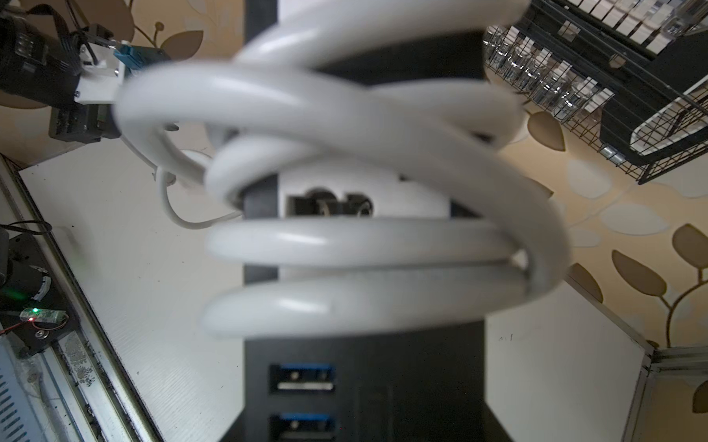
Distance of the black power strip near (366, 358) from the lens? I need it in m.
0.059 m
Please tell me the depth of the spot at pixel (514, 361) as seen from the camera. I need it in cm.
49.0 cm
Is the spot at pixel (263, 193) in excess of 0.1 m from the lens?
No
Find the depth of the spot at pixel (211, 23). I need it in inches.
27.9 in
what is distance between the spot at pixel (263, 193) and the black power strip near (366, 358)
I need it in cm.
4.1 cm
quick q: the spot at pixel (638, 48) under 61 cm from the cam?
Yes
